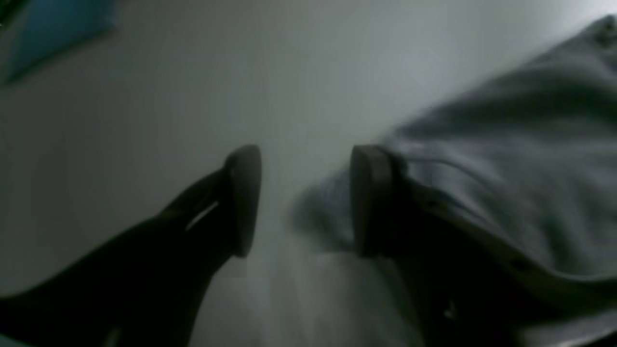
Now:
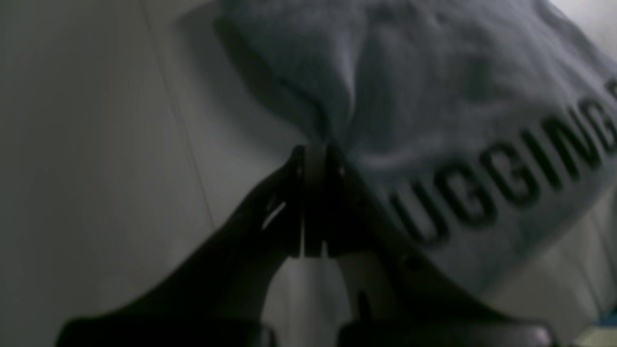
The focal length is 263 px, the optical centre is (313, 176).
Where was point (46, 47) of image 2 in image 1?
[205, 139]
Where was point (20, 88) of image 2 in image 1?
[192, 166]
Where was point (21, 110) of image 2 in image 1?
[192, 180]
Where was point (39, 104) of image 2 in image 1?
[200, 176]
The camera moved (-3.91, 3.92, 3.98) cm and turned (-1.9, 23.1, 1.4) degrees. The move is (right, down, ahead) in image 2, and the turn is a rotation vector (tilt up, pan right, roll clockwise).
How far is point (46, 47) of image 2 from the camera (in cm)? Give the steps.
In image 1: (205, 139)
Lens distortion: too large to triangulate
Depth by eye ≈ 16.0 cm
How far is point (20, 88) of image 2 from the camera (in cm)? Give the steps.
In image 1: (192, 166)
Lens distortion: too large to triangulate
Depth by eye ≈ 15.3 cm
